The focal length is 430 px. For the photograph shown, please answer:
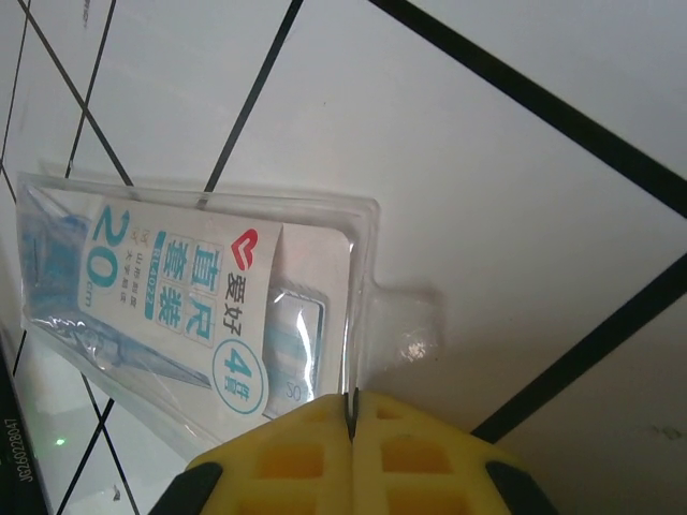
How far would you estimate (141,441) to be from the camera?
166mm

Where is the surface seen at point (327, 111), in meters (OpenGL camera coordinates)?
(-0.004, 0.036, -0.099)

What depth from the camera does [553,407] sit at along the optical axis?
7.1 centimetres

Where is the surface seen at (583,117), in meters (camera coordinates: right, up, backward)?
(0.038, 0.023, -0.066)

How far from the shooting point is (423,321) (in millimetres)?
86

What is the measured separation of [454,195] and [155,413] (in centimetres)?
13.6

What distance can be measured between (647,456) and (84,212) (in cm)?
20.3

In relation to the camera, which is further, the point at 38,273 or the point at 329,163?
the point at 38,273

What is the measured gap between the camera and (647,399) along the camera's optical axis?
62mm

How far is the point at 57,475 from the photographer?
0.766ft

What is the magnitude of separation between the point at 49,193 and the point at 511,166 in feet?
0.744

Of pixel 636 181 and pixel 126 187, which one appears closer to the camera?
pixel 636 181

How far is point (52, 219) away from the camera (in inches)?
8.09

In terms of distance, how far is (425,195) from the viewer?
0.084m

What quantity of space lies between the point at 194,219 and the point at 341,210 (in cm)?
5.5

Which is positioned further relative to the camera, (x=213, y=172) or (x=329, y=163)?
(x=213, y=172)

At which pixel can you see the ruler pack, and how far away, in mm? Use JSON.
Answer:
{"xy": [184, 311], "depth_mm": 129}

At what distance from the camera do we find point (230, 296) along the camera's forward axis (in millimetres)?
118
